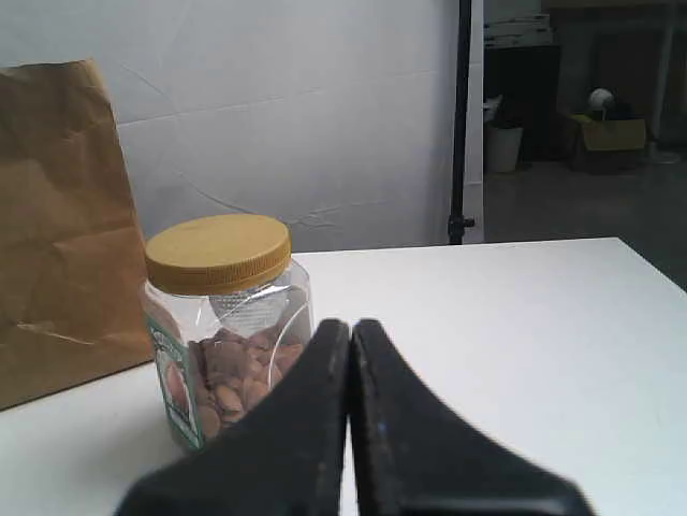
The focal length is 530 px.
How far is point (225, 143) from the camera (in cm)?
87.8
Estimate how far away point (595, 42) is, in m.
2.987
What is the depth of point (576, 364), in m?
0.457
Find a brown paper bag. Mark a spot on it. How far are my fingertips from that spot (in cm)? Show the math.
Where the fingertips would meet: at (349, 385), depth ≈ 12.0 cm
Brown paper bag: at (60, 226), depth ≈ 43.0 cm
Forward = object depth - fingertip depth = 43.0 - 12.0 = 31.0 cm
Right of the fingertips ≈ -22.8 cm
Down from the fingertips ≈ -4.2 cm
Total distance = √(forward² + right² + down²) = √(31.0² + (-22.8)² + (-4.2)²) = 38.7 cm
